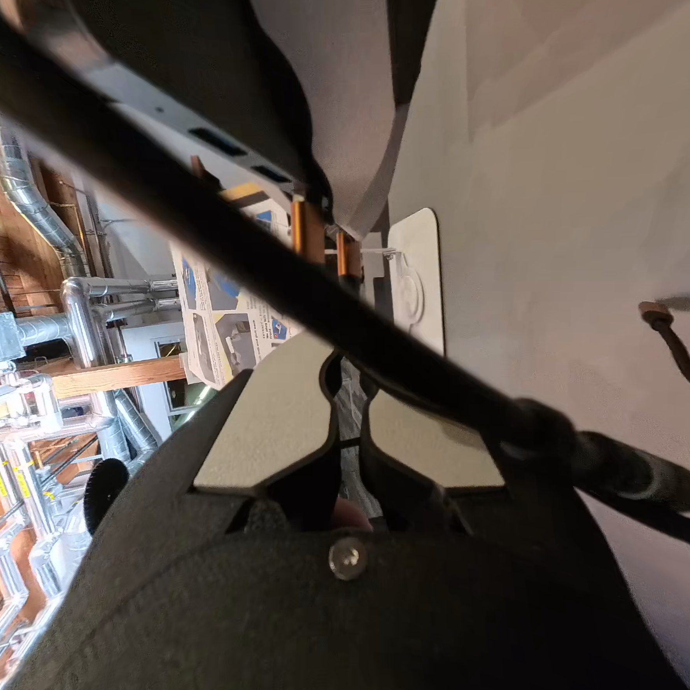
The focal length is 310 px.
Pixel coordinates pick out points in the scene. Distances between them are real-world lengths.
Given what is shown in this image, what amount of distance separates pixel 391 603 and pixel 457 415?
0.03 meters

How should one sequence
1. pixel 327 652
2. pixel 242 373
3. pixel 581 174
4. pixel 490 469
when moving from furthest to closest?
pixel 581 174, pixel 242 373, pixel 490 469, pixel 327 652

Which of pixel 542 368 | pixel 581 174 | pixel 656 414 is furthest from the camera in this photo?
pixel 542 368

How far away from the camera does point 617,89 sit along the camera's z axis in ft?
0.57

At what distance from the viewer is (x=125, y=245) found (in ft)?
13.62

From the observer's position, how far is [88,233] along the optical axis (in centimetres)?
380.3

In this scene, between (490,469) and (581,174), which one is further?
(581,174)

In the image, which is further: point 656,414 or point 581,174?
point 581,174

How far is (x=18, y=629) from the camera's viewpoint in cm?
247.4

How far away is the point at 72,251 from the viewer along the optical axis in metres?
3.08

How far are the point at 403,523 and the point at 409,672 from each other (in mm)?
292

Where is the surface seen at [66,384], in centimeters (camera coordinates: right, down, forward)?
(-221.1, 31.0, 255.1)

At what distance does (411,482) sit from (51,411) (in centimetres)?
316.4

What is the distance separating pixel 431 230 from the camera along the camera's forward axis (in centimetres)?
39.3

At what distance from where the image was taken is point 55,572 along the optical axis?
2.51 m

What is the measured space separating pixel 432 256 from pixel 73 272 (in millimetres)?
3938

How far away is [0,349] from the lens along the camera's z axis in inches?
79.88

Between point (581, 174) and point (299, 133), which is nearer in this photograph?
point (299, 133)

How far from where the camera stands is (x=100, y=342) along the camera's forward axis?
9.442 feet

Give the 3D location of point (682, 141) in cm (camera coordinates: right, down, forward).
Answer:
(16.8, -10.1, 15.0)

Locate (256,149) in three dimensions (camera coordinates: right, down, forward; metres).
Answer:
(-0.020, -0.044, 0.071)

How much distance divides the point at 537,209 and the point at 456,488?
0.26 meters
